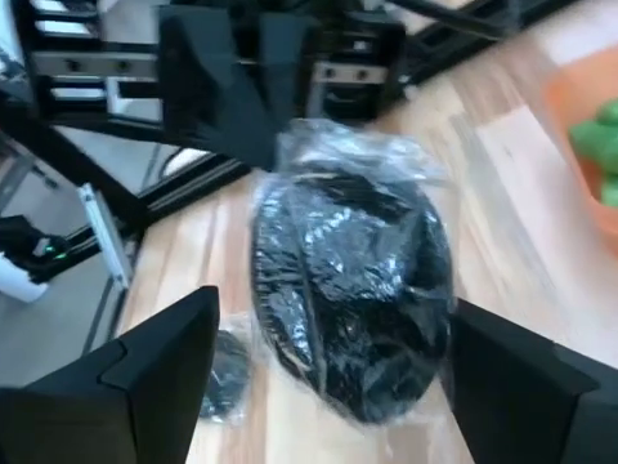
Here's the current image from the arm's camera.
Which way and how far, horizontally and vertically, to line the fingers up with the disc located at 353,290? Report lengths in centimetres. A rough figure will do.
1 cm to the right and 1 cm up should do it.
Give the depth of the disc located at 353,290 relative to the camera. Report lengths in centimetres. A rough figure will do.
Estimated at 9 cm.
